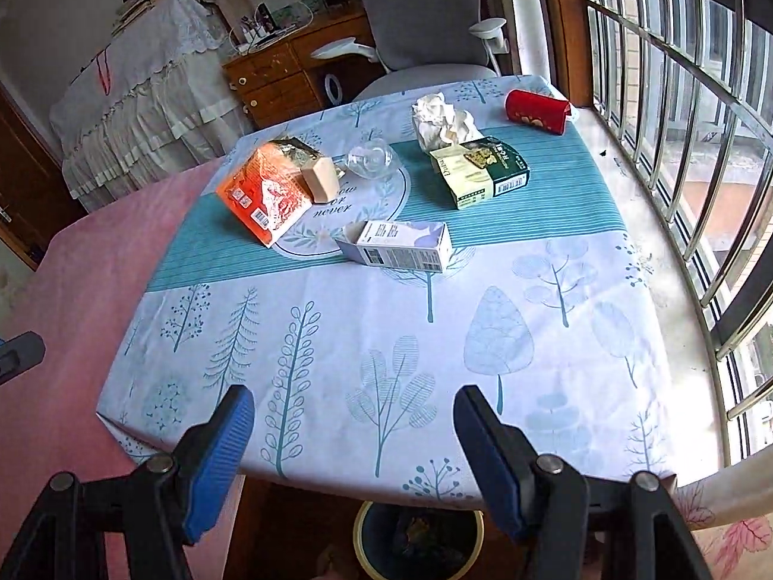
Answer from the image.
- I'm curious how wide the pale carton seen at (400, 243) is. Tell me briefly.
- 0.047m
- Is it the pale carton seen at (400, 243) or the paper wad seen at (439, 122) that's closer to the camera? Tell me briefly.
- The pale carton is closer to the camera.
- How far are the pale carton seen at (400, 243) and the bin seen at (419, 545) from each other? Tell me briefly.
- They're about 0.700m apart.
- How long does the pale carton seen at (400, 243) measure from end to end? Tell me briefly.
- Approximately 0.117m.
